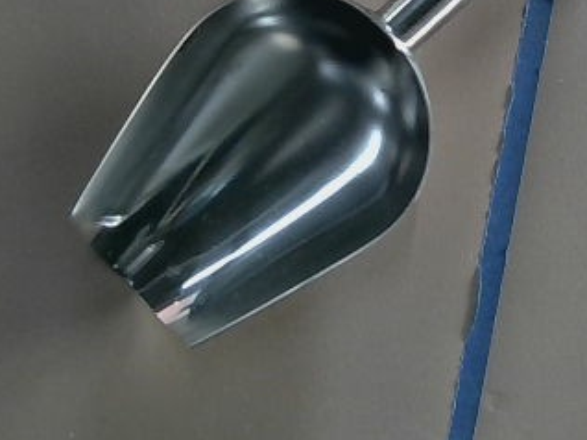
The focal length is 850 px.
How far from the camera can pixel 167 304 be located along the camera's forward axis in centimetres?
33.7

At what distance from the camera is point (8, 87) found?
0.346m

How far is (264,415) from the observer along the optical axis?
35.4 cm

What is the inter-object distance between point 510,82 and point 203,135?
117 mm

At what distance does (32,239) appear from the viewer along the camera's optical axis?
1.166 feet

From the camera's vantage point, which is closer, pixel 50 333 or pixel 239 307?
pixel 239 307

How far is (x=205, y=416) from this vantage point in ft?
1.174

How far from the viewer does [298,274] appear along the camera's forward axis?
0.316 meters

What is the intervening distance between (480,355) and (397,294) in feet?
0.133

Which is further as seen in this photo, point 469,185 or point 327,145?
point 469,185

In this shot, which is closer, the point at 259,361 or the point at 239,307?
the point at 239,307

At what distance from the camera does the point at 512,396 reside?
1.111 feet

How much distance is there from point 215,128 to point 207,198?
2.7 centimetres

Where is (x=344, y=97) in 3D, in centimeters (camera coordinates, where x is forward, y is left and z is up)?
(29.8, -1.8, 4.3)

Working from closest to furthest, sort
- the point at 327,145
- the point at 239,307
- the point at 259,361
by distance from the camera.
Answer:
the point at 327,145
the point at 239,307
the point at 259,361

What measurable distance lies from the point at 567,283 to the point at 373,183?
9.0 cm

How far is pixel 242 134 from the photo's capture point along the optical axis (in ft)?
1.009

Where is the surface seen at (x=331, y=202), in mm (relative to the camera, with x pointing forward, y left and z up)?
(308, -14, 6)

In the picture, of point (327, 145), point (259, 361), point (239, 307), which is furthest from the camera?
point (259, 361)

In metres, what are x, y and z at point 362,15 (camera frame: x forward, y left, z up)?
(0.277, -0.023, 0.067)

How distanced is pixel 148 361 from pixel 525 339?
0.493 ft

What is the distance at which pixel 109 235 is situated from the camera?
334 mm

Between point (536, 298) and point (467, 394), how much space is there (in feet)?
0.154
